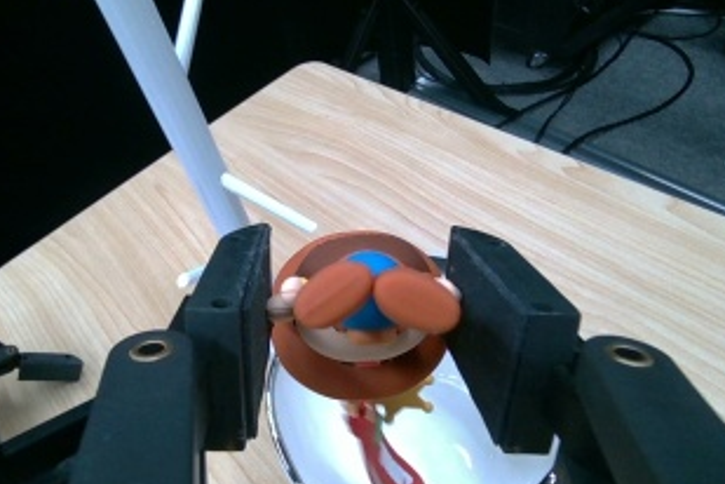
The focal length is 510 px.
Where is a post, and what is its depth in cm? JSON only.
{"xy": [163, 85], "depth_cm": 21.4}
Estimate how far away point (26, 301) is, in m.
0.437
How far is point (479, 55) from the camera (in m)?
1.562
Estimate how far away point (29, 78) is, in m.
0.923
